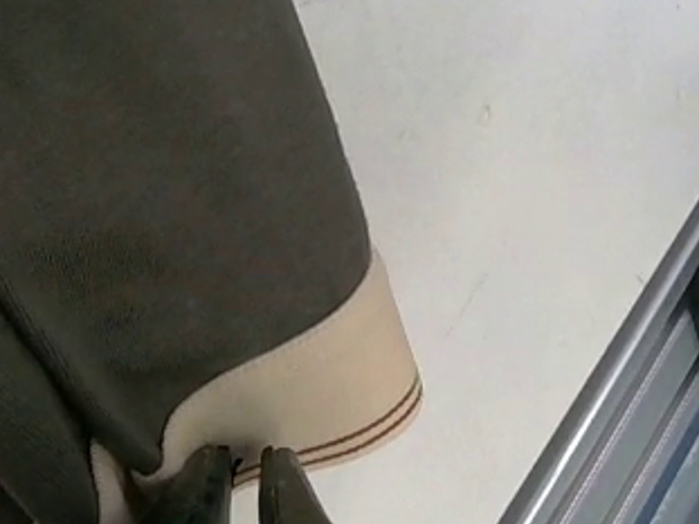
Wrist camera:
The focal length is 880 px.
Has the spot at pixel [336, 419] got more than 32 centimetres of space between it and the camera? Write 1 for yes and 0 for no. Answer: 0
